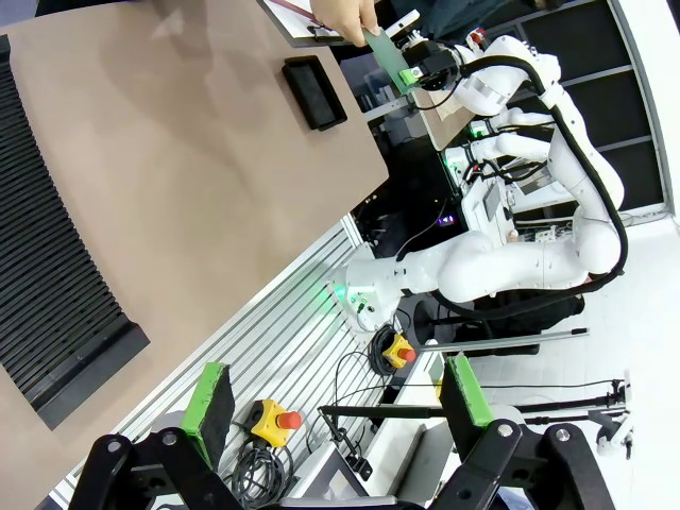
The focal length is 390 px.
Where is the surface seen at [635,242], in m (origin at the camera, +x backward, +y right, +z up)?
(-3.776, 3.665, 0.228)

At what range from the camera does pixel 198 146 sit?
603mm

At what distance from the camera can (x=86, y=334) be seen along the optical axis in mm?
395

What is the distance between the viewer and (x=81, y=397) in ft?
1.164

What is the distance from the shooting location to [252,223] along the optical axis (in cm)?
67.3

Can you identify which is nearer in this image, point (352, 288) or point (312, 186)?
point (312, 186)

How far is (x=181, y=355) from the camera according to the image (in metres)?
0.519

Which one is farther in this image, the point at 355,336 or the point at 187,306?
the point at 355,336

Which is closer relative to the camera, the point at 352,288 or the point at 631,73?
the point at 352,288

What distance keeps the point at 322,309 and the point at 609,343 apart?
3.220 meters

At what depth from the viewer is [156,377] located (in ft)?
1.579

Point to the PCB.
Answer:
(383, 48)

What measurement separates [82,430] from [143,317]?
0.183 m

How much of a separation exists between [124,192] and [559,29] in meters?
4.851

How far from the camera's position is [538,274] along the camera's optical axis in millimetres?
799

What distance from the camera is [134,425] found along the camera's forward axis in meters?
0.561

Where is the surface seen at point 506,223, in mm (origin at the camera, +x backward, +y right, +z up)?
(-2689, 1242, 280)

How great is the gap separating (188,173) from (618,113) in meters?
4.939
